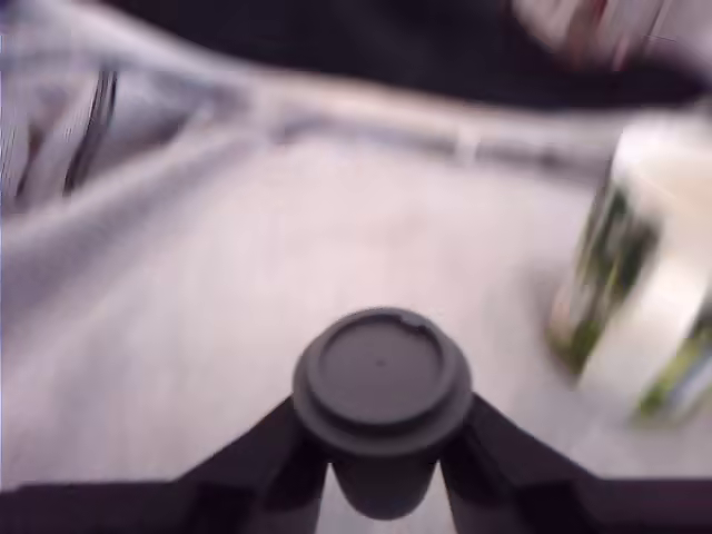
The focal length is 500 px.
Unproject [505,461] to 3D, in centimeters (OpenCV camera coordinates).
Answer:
(2.4, 3.2, 8.4)

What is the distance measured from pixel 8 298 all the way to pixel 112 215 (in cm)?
5.5

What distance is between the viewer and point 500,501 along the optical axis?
0.079 m

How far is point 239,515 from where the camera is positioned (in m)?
0.069

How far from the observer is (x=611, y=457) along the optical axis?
16.9cm

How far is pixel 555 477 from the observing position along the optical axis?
0.078 m

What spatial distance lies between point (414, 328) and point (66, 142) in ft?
0.759

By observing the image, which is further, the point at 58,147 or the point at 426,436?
the point at 58,147

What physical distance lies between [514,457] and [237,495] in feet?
0.149

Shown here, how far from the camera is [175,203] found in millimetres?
250

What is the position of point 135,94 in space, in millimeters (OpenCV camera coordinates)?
(-123, -94, 277)

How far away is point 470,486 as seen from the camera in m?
0.095

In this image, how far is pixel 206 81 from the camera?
11.36 inches

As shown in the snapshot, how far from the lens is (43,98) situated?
0.817ft

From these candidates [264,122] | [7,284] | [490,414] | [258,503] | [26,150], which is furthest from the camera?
[264,122]

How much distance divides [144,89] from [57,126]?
0.052 metres

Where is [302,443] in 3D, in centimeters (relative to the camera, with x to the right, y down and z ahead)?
(-1.1, 3.4, 9.6)

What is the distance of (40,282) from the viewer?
202 millimetres

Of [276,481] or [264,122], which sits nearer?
[276,481]

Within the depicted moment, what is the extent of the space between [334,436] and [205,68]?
26.1 cm

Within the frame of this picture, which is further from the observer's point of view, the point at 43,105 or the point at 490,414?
the point at 43,105

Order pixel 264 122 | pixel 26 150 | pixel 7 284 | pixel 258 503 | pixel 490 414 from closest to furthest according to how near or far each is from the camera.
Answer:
1. pixel 258 503
2. pixel 490 414
3. pixel 7 284
4. pixel 26 150
5. pixel 264 122

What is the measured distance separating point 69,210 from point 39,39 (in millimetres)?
112
